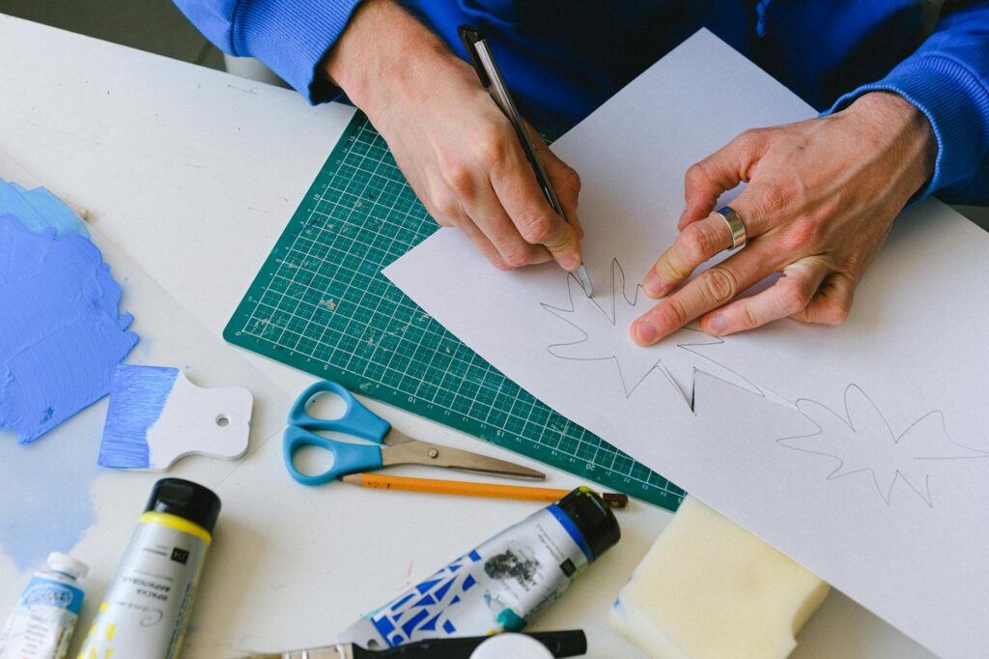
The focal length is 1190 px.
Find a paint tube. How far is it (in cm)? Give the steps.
Location: (497, 577)
Opposite edges: (339, 641), (614, 518)
Apparent size = √((614 − 339)² + (641 − 518)²) = 301 px
Real size ≈ 16.3 cm
Distance from the camera = focal length × real size ÷ apparent size = 1190 × 16.3 ÷ 301 = 64.4 cm
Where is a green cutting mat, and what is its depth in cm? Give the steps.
Location: (389, 330)
Opposite edges: (287, 228), (674, 508)
Apparent size = √((674 − 287)² + (508 − 228)²) = 478 px
Real size ≈ 30.0 cm
Distance from the camera = focal length × real size ÷ apparent size = 1190 × 30.0 ÷ 478 = 74.7 cm
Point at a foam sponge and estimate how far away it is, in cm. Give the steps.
Location: (714, 591)
Opposite edges: (623, 589), (825, 595)
Apparent size = √((825 − 623)² + (595 − 589)²) = 202 px
Real size ≈ 10.9 cm
Distance from the camera = focal length × real size ÷ apparent size = 1190 × 10.9 ÷ 202 = 64.2 cm
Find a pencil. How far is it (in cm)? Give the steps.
Location: (470, 488)
Opposite edges: (342, 478), (627, 501)
Apparent size = √((627 − 342)² + (501 − 478)²) = 286 px
Real size ≈ 16.6 cm
Distance from the camera = focal length × real size ÷ apparent size = 1190 × 16.6 ÷ 286 = 69.1 cm
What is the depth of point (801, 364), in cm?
72.0
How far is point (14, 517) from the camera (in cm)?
66.1
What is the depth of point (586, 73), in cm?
91.2
